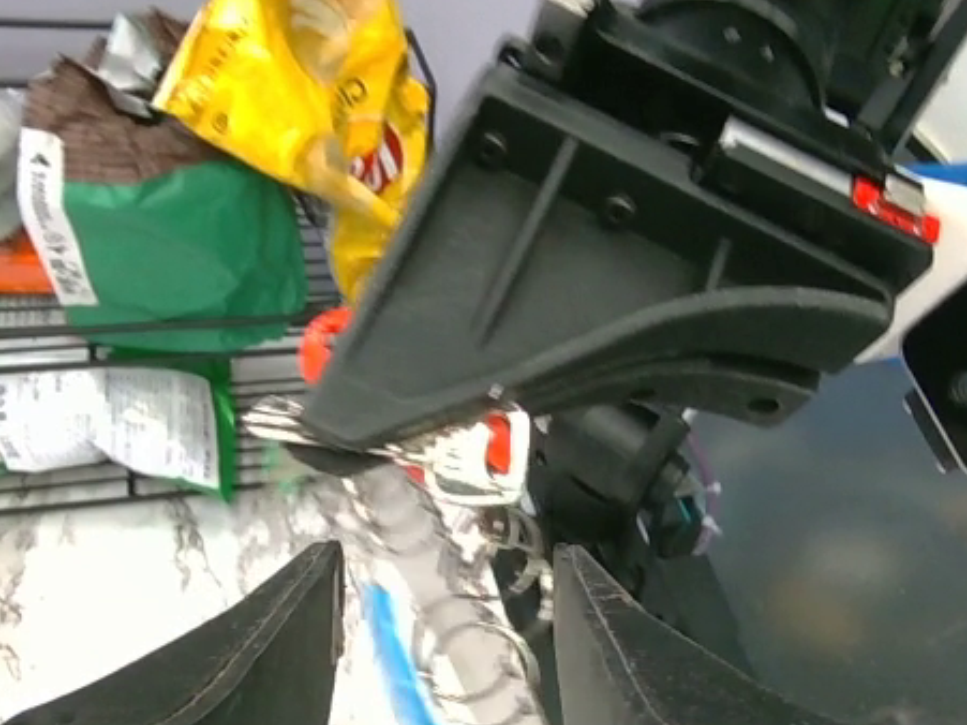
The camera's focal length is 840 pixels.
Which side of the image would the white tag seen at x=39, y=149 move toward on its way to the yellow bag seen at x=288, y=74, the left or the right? right
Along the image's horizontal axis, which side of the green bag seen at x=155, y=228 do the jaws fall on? right
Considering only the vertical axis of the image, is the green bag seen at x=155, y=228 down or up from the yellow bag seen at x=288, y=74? down
